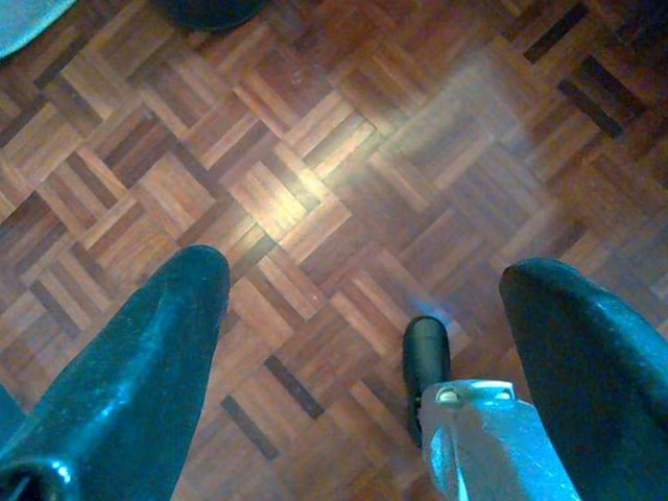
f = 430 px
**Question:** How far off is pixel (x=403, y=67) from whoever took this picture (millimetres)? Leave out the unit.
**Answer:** 684

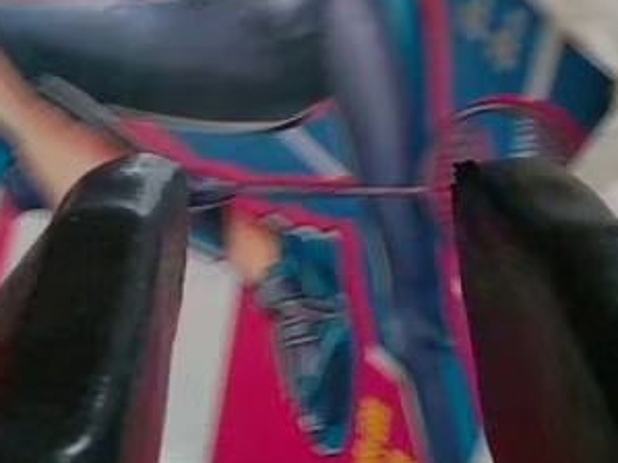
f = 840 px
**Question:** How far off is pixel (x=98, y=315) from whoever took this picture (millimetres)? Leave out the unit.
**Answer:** 64

